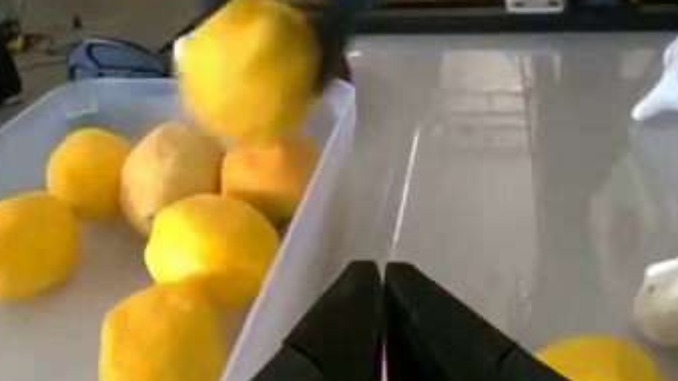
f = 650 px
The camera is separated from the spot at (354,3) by 0.21 m.
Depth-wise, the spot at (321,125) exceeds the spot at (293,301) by 0.09 m.
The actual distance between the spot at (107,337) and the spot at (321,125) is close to 0.17 m.
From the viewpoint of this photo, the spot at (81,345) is 0.29 m away.
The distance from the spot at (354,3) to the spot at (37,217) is 0.20 m.
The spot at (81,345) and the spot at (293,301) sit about 0.10 m from each other.
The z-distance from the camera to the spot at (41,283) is 0.31 m.
